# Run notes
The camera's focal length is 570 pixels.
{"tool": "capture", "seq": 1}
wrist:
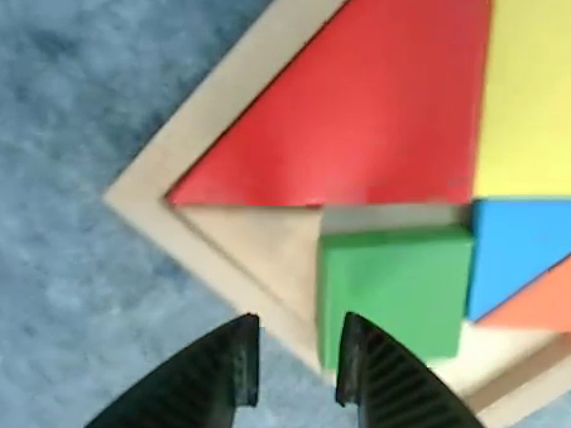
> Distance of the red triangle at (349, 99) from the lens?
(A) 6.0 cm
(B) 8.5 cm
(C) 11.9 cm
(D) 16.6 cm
C
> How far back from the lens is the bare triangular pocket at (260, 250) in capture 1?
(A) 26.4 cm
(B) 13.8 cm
B
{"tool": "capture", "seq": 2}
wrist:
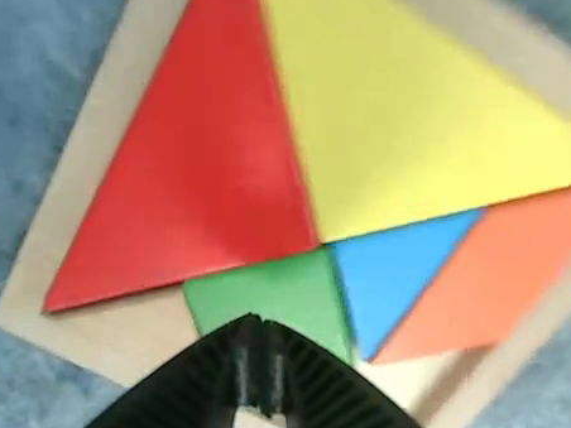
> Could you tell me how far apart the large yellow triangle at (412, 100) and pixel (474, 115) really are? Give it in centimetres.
1.3 cm
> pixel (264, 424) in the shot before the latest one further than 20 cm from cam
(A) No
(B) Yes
A
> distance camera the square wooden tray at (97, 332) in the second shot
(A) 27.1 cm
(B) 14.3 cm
B
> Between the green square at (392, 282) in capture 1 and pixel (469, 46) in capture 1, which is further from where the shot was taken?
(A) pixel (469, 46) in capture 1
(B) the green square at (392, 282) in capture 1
B
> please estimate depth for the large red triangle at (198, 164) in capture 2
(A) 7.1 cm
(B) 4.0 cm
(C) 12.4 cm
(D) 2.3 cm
C
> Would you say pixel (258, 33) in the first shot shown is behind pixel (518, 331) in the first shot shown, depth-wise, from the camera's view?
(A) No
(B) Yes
A
